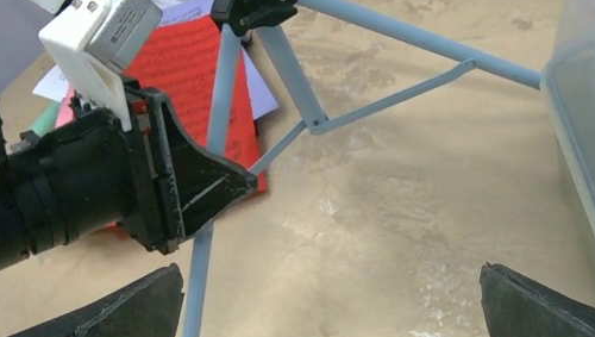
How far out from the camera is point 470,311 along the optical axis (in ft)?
1.274

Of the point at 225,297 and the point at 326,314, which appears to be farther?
the point at 225,297

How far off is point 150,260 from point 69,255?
108 millimetres

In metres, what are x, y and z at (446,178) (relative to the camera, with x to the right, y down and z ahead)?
(0.136, 0.009, 0.461)

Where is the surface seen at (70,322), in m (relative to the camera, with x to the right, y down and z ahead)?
(-0.042, 0.028, 0.100)

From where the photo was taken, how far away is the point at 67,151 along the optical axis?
0.939 ft

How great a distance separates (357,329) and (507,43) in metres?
0.332

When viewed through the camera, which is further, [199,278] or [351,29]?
[351,29]

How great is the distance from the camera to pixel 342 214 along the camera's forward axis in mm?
480

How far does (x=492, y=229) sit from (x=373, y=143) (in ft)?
0.488

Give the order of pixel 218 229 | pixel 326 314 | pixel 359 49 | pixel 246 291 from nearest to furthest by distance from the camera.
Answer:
pixel 326 314
pixel 246 291
pixel 218 229
pixel 359 49

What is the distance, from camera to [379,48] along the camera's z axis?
1.935ft

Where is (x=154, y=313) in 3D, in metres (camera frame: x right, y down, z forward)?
(-0.033, 0.034, 0.125)

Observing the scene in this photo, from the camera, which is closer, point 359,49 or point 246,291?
point 246,291

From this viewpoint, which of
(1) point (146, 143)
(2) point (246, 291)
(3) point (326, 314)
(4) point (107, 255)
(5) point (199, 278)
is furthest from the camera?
(4) point (107, 255)

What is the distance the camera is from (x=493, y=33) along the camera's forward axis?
540 mm

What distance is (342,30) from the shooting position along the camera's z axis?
0.632 m

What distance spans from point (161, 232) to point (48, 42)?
122 millimetres

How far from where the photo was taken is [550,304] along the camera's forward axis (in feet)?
0.326

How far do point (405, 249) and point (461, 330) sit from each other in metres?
0.082

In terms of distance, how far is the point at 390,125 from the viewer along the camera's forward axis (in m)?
0.518

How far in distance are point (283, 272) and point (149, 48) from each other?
0.363 metres

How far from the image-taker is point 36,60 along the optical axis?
0.861 metres
